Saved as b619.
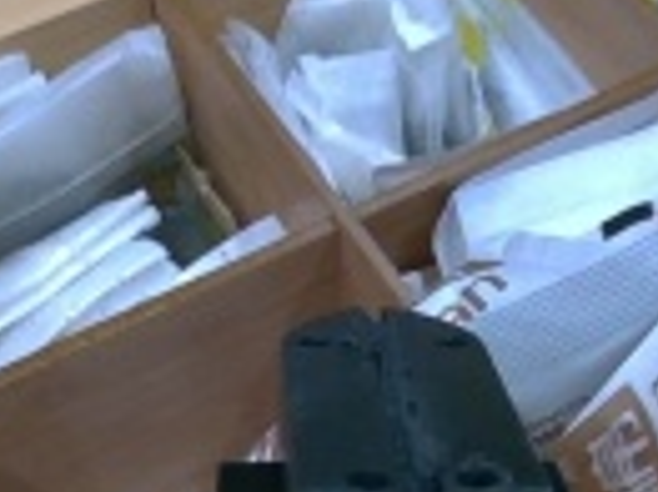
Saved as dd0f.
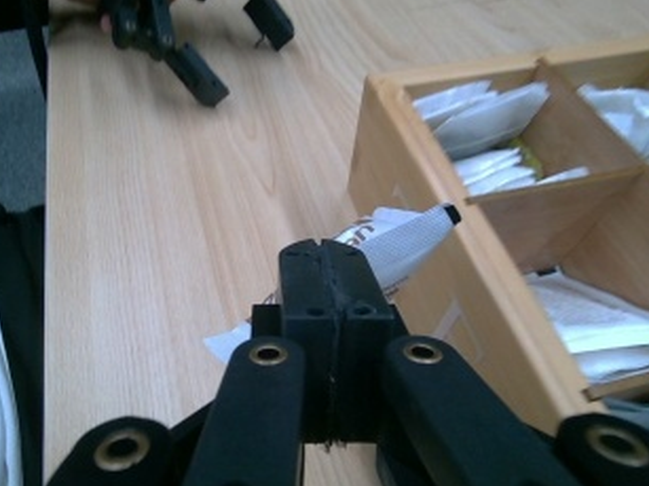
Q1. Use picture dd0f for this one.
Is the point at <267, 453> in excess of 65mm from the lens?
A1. No.

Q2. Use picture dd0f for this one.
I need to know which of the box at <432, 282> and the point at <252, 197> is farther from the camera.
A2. point at <252, 197>

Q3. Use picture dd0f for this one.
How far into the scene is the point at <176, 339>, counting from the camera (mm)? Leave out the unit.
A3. 206

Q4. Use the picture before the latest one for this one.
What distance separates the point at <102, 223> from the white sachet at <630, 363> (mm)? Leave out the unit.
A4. 93

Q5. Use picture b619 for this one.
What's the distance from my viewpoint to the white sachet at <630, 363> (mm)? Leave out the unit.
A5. 170

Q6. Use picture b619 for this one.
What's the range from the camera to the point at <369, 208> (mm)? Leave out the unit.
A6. 169

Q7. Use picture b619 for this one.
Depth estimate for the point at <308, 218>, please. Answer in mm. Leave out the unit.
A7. 178

